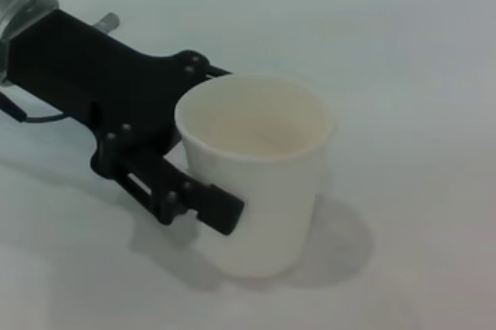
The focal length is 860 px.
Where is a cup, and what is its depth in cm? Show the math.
Position in the image: (255, 131)
Opposite edges: (255, 75), (255, 276)
Span in the image = 276 - 75 = 201 px
True span: about 10.3 cm
Depth = focal length * true span / span in the image = 860 * 10.3 / 201 = 44.1 cm
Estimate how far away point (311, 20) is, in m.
0.650
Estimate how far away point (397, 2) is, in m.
0.670
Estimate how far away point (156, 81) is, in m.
0.425
